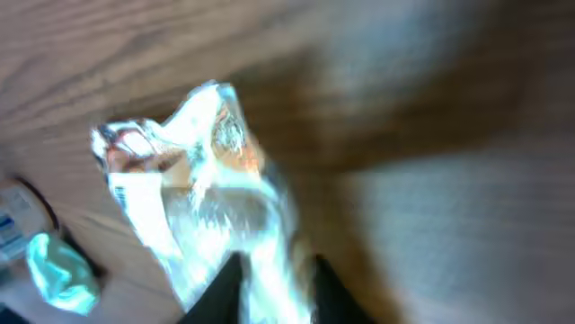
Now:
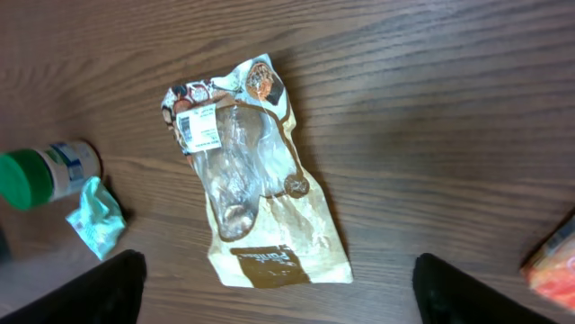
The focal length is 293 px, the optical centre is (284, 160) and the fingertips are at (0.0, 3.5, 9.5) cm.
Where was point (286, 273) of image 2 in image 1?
out of view
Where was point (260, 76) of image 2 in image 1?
[236, 127]
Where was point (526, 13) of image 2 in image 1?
out of view
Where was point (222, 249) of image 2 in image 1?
out of view
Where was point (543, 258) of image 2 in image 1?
out of view
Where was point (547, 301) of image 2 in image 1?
out of view
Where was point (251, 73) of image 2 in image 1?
[218, 122]
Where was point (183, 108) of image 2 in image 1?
[118, 165]
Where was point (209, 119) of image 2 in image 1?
[155, 204]
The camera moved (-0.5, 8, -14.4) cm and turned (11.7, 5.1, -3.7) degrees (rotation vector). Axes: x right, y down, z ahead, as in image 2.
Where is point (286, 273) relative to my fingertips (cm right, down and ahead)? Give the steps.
Same point in image 1: out of view, so can't triangulate
Estimated depth ≈ 29.0 cm
Right of the camera = (x − centre x) × depth ÷ focal length = (286 − 284) × 29.0 ÷ 293 = 0.2 cm
Down from the camera = (y − centre y) × depth ÷ focal length = (273 − 160) × 29.0 ÷ 293 = 11.2 cm
Offset = (right, down, depth) − fingertips = (0.2, 11.2, 29.0) − (0.0, 3.5, 9.5) = (0.2, 7.7, 19.5) cm
Between the fingers? no
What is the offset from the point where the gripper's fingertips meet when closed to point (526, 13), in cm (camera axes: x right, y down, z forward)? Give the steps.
Same point in image 1: out of view, so can't triangulate
Estimated depth ≈ 18.4 cm
Right of the camera = (x − centre x) × depth ÷ focal length = (526 − 284) × 18.4 ÷ 293 = 15.2 cm
Down from the camera = (y − centre y) × depth ÷ focal length = (13 − 160) × 18.4 ÷ 293 = -9.2 cm
Offset = (right, down, depth) − fingertips = (15.2, -9.2, 18.4) − (0.0, 3.5, 9.5) = (15.2, -12.7, 8.9) cm
Between the fingers? no
